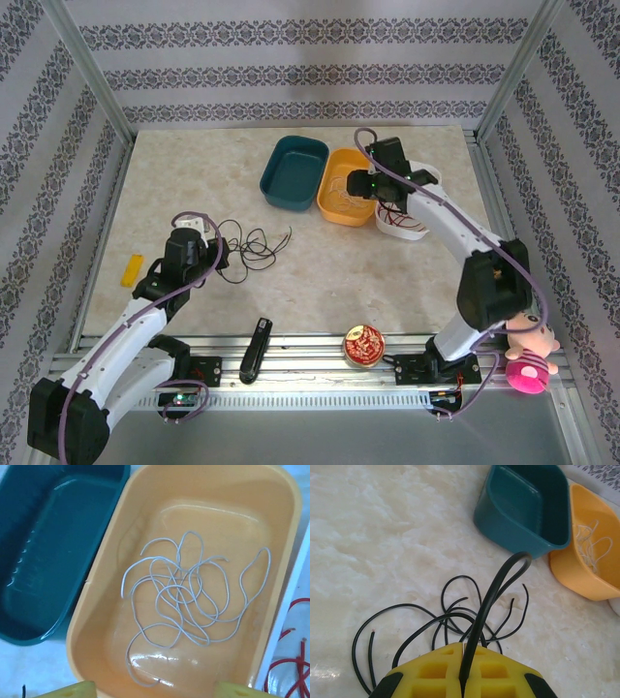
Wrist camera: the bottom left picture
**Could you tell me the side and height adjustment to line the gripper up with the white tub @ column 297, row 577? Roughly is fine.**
Right 4 inches and up 0 inches.

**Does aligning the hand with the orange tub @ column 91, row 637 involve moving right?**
No.

